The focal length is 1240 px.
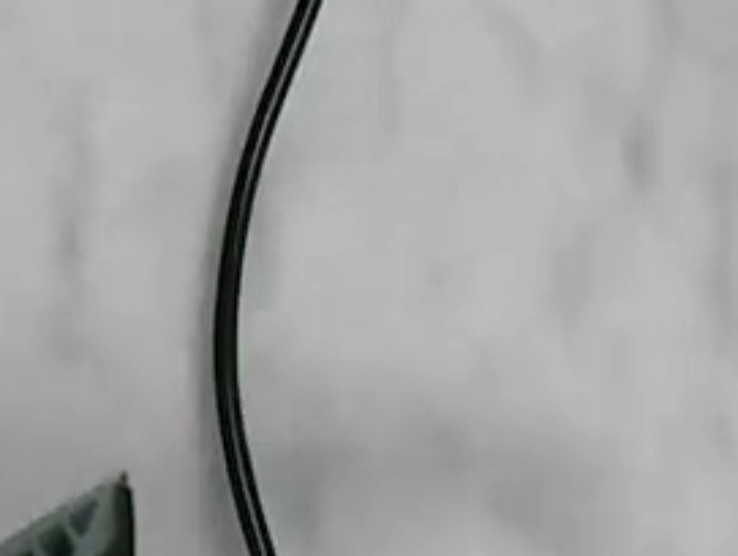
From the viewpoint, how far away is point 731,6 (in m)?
0.172

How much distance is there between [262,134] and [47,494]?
0.056 m

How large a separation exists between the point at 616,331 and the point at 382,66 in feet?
0.152

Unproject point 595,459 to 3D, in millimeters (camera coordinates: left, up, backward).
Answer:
(-29, -24, -167)

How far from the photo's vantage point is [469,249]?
0.168 meters

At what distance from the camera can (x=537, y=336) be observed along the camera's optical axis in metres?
0.168

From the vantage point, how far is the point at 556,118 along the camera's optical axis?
17.0 cm

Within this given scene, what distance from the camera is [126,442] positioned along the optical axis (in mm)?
162

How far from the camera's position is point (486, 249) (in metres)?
0.168

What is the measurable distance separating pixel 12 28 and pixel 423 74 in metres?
0.056

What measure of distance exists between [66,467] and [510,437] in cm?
5.9

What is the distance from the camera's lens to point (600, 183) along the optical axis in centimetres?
16.9

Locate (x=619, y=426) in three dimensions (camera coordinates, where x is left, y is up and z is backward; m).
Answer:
(-0.032, -0.019, -0.168)

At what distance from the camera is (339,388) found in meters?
0.165
